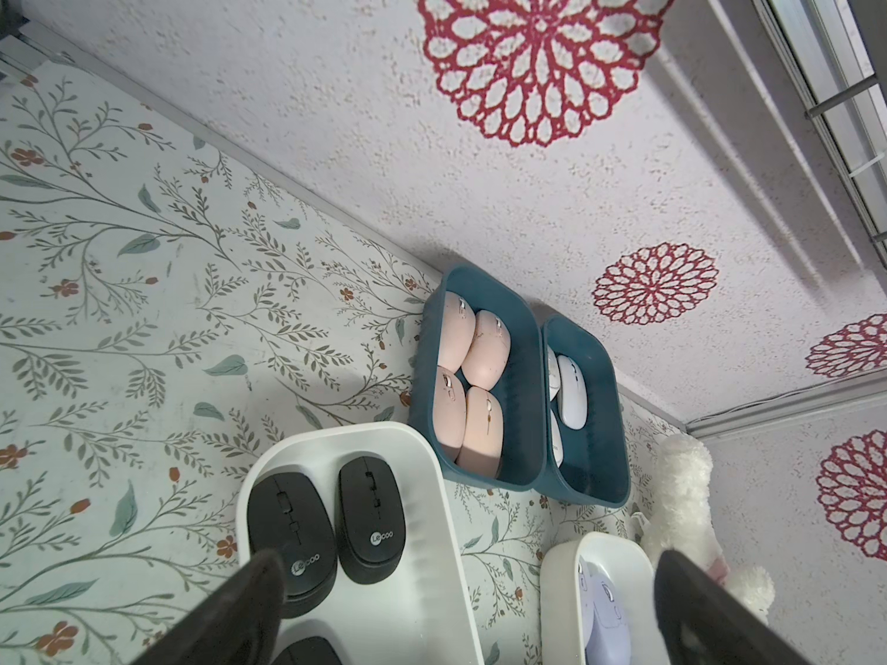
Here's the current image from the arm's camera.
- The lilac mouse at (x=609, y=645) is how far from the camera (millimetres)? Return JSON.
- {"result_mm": 447}
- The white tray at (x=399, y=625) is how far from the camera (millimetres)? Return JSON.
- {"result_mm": 342}
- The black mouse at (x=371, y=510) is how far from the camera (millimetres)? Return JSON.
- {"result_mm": 339}
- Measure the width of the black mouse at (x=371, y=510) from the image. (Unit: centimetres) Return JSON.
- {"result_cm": 5.7}
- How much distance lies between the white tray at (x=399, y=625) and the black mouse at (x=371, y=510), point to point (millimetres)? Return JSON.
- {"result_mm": 98}
